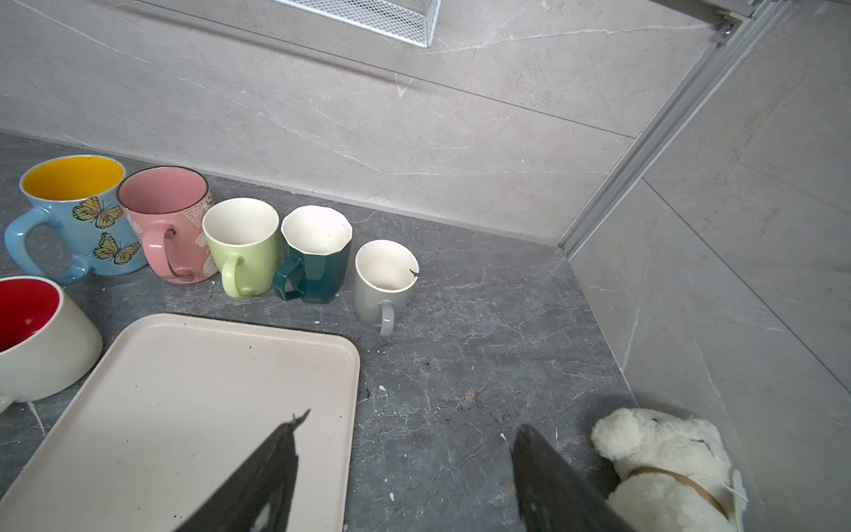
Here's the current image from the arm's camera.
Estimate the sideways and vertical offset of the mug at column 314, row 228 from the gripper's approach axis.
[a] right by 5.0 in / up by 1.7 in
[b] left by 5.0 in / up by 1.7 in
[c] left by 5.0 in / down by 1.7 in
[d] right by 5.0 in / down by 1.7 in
c
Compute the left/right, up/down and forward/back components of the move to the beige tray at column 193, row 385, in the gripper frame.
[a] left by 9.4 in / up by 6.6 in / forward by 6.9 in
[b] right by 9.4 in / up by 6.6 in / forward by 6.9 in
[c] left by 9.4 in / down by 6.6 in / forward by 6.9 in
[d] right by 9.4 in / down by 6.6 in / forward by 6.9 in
c
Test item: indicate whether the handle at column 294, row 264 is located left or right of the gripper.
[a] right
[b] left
b
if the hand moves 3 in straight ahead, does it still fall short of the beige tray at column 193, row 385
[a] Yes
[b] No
a
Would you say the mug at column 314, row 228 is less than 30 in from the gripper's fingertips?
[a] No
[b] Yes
b
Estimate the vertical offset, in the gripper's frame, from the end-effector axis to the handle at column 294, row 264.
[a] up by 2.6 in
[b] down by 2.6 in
b
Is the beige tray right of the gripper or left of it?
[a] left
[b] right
a
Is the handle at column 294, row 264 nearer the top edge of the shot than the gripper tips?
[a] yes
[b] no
a
